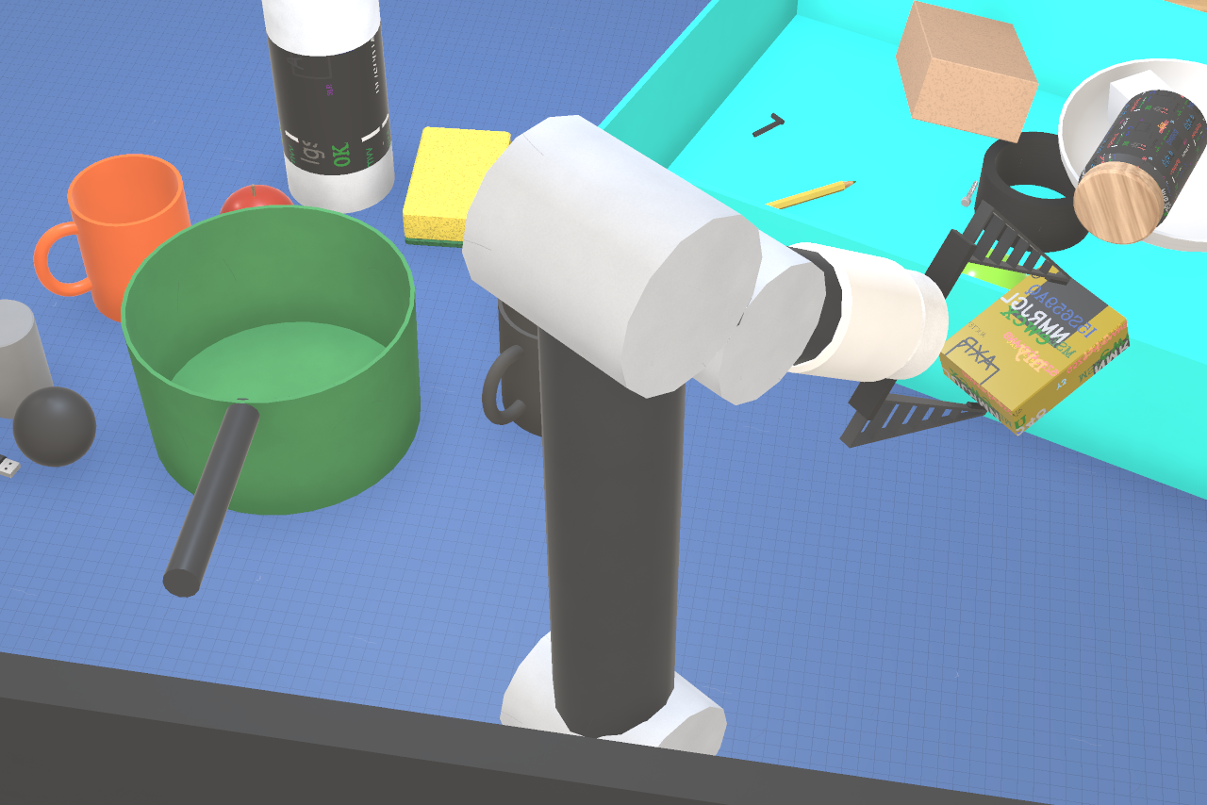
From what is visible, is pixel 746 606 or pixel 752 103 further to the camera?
pixel 752 103

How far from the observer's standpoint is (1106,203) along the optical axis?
1.35 metres

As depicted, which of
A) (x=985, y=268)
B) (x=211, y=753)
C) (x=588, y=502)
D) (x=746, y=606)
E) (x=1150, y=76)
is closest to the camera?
(x=211, y=753)

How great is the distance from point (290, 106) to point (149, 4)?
1.150ft

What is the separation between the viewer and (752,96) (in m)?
1.64

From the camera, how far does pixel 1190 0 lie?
2.83 meters

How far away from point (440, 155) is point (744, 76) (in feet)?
0.98

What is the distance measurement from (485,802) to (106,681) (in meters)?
0.15

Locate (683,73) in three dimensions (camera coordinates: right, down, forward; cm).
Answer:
(6.5, -26.6, 152.3)

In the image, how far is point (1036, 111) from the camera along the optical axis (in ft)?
5.34

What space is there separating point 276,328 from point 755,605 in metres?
0.44

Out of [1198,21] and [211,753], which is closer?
[211,753]

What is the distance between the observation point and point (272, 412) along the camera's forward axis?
4.031 feet

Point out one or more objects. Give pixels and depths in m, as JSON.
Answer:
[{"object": "box", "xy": [1033, 349], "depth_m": 1.138}, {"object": "pencil", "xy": [811, 194], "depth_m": 1.536}]

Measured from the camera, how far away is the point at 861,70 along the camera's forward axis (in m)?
1.67

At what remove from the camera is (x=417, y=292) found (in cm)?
146.5

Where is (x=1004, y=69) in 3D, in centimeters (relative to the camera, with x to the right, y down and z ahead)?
(31.9, -26.5, 149.6)

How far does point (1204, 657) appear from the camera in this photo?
1.23m
